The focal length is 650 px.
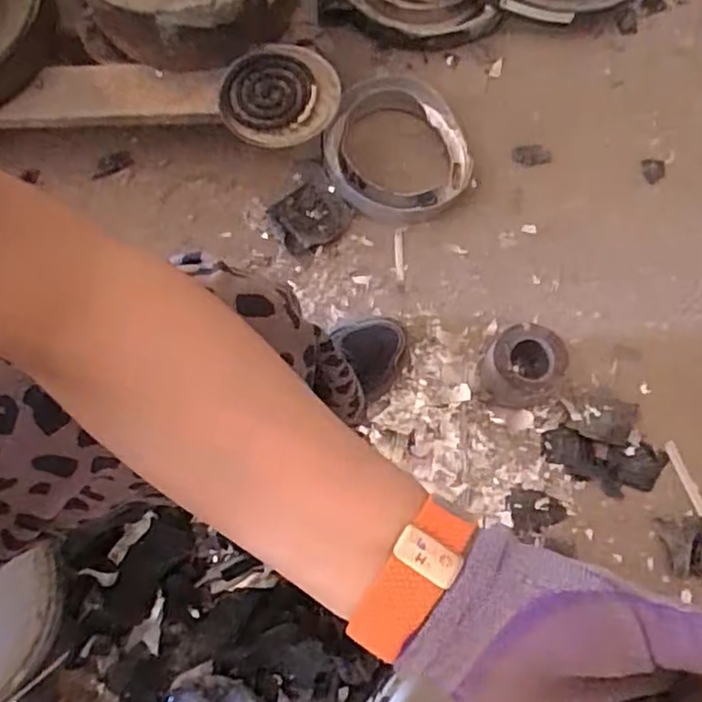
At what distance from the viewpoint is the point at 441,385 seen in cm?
80.7

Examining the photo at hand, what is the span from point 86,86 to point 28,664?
65.1cm

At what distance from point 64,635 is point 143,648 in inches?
3.30

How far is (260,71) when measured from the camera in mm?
774

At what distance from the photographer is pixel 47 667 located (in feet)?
2.215

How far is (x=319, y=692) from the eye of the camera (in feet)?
2.189

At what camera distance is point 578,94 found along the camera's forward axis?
915 mm

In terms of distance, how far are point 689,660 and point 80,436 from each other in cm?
28.7

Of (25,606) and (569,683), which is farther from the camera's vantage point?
(25,606)

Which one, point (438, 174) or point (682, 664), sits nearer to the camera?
point (682, 664)

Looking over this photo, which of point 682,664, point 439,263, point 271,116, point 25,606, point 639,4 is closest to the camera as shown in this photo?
point 682,664

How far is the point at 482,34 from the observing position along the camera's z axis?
931mm

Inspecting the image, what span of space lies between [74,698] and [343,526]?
61.9 cm

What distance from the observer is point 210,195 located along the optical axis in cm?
88.4

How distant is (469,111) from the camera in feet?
2.994

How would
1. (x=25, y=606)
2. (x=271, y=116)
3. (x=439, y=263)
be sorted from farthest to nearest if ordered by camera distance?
1. (x=439, y=263)
2. (x=271, y=116)
3. (x=25, y=606)

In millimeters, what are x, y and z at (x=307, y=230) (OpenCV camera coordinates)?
(-58, -160, 859)

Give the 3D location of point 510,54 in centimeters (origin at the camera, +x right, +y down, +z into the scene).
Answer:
(23.2, -43.1, 93.6)

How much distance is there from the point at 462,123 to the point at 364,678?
0.724 metres

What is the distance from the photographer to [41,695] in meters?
0.699

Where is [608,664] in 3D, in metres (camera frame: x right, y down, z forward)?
(0.092, 0.112, 0.231)

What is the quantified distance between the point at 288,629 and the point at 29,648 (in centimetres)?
26.7

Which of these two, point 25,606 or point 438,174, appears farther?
point 438,174
